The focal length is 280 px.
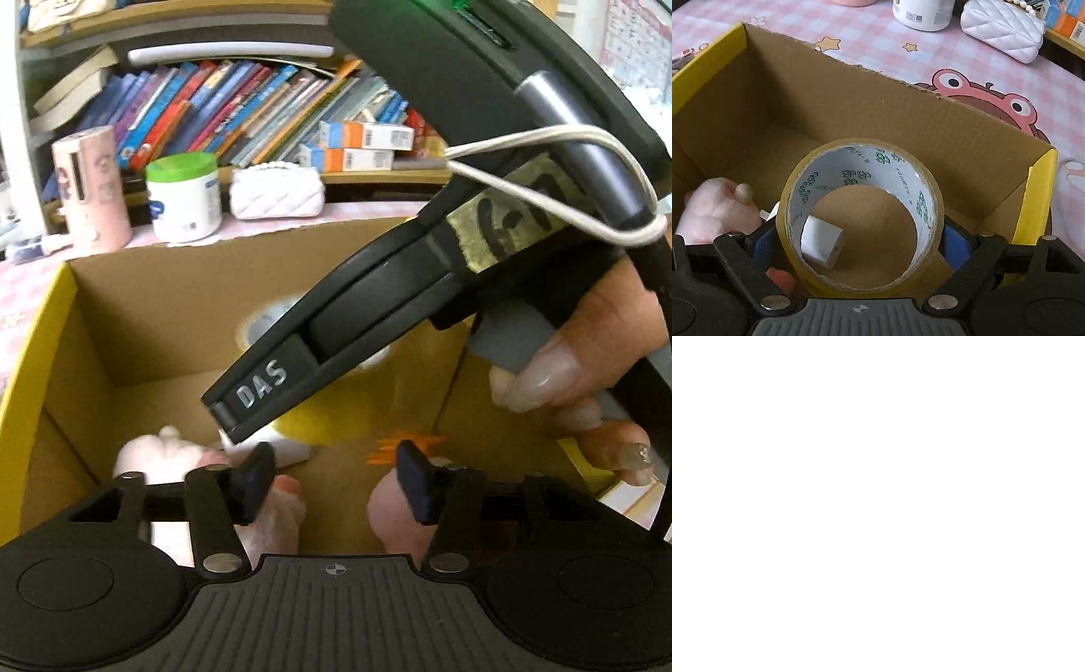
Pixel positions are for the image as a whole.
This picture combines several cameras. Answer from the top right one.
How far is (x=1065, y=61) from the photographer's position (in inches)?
15.58

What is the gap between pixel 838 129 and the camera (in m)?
0.234

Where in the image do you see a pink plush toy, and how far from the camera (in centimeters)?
(716, 211), 16.7 centimeters

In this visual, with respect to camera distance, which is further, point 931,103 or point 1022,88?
point 1022,88

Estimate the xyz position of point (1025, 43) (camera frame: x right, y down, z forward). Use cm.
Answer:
(20.9, -16.9, 33.6)

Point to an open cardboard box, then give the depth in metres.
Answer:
[869,97], 0.187 metres

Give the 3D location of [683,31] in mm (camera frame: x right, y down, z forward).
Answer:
(-341, -238, 373)

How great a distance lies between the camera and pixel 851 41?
36.3cm

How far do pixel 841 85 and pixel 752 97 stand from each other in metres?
0.104

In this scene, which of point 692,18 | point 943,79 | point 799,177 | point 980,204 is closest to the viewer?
point 799,177

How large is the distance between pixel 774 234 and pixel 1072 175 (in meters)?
0.322

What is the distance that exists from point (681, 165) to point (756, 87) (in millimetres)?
99

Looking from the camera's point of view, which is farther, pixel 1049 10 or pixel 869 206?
pixel 1049 10

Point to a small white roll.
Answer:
[821, 242]

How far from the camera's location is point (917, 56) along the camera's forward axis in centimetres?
35.6

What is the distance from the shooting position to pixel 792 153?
0.266 metres

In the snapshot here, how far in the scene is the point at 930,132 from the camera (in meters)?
0.186

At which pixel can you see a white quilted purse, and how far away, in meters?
(1002, 24), 0.339 meters

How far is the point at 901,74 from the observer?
0.336 m

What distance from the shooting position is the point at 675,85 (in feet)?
0.507

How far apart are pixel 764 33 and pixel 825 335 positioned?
0.202m
